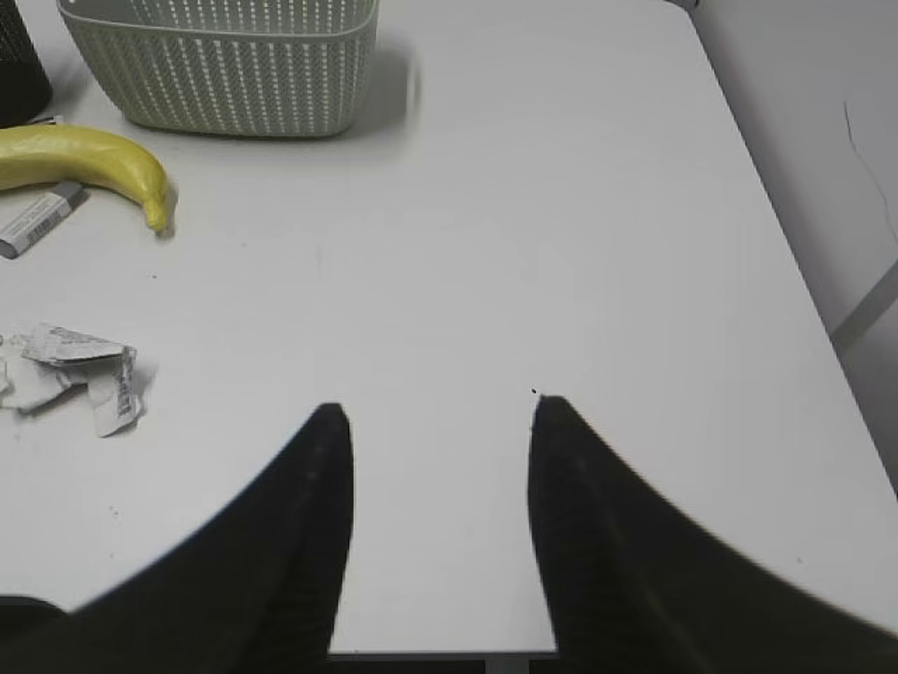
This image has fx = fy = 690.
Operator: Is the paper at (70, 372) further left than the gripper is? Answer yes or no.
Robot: yes
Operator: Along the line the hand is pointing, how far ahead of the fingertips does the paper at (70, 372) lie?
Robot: 23 cm
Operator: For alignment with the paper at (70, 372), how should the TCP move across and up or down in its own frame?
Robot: 20 cm to the left / 11 cm down
